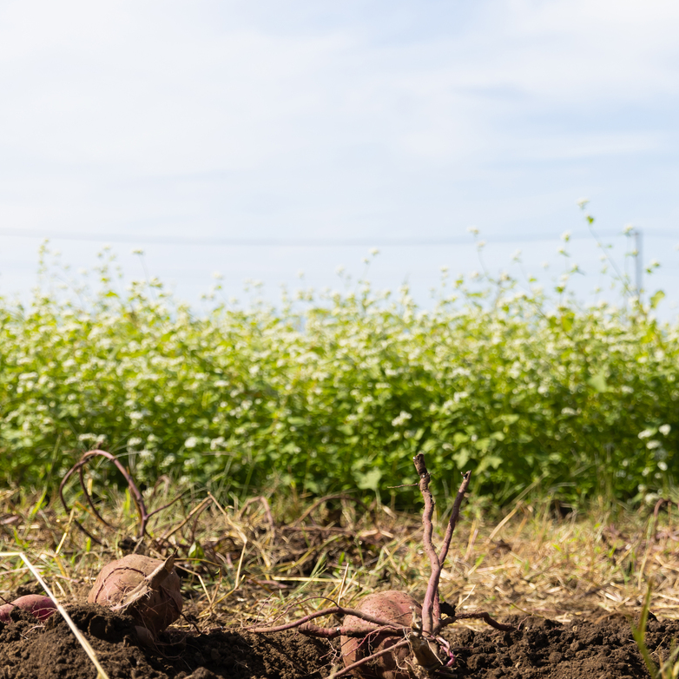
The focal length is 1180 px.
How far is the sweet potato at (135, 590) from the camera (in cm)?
228.3
